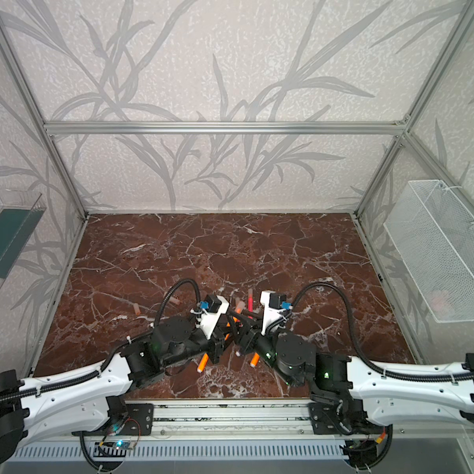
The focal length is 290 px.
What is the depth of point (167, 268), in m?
1.065
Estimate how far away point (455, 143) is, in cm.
80.9
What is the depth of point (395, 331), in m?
0.909
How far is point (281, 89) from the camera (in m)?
0.898
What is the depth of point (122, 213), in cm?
124.5
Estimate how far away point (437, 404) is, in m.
0.523
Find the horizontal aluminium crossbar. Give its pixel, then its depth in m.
(47, 127), 0.954 m
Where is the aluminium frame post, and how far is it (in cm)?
(14, 61), 80.0 cm
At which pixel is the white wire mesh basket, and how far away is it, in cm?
(452, 278), 78.5 cm
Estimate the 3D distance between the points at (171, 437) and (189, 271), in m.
0.500
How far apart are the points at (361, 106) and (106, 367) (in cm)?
103.5
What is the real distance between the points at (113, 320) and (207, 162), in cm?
65.0
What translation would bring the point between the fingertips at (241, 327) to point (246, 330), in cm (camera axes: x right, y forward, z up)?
0.2, -8.3, 2.0
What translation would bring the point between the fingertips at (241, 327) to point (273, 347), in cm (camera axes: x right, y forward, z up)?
5.4, -10.8, -0.7
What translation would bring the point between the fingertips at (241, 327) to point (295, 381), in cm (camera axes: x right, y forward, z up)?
8.8, -14.8, -5.9
